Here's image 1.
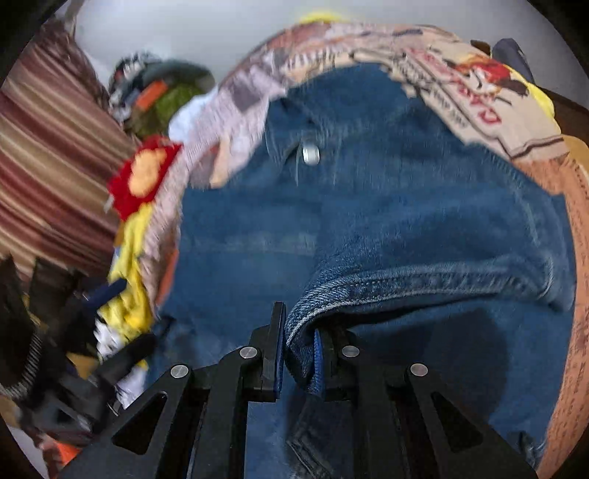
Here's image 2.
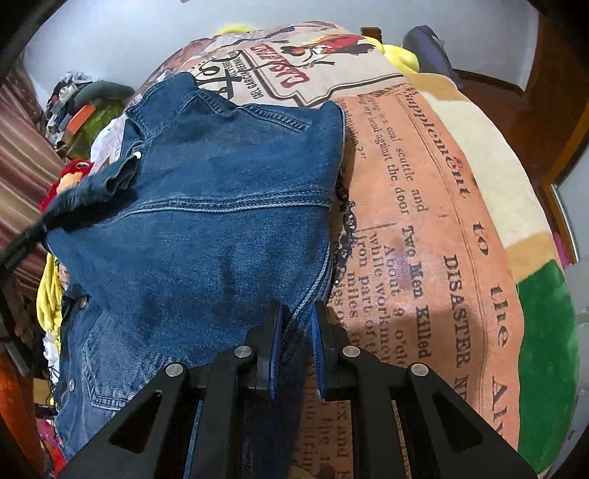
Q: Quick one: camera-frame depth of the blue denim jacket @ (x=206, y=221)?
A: ~141 millimeters.
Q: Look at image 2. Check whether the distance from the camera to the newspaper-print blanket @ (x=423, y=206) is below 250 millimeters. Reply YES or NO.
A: YES.
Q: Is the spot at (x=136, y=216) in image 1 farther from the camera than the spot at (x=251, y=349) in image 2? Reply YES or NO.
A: YES.
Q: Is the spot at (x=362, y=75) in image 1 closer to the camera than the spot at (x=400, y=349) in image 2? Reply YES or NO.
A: NO.
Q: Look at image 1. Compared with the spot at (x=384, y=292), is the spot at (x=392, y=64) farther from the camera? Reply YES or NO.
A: YES.
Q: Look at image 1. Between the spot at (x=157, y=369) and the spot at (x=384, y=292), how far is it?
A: ~312 millimeters.
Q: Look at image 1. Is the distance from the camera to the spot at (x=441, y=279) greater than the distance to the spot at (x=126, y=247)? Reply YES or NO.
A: NO.
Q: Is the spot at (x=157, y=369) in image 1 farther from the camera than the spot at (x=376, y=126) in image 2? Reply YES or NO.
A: YES.
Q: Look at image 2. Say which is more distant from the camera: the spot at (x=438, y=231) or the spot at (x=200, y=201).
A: The spot at (x=200, y=201).
